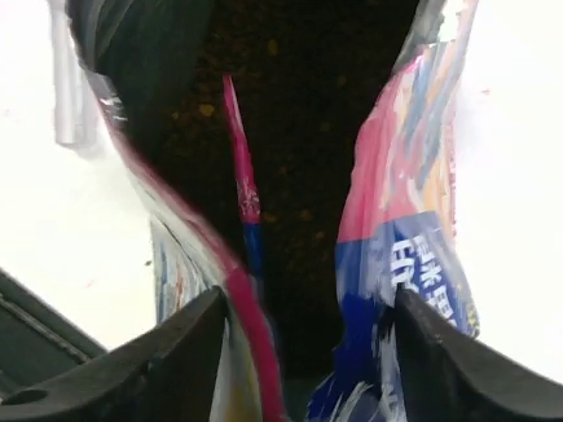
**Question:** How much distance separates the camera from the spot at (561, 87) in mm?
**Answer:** Roughly 396 millimetres.

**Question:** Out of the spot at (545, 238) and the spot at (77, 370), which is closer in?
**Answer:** Going with the spot at (77, 370).

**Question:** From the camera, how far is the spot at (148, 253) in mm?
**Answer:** The spot at (148, 253) sits about 428 millimetres away.

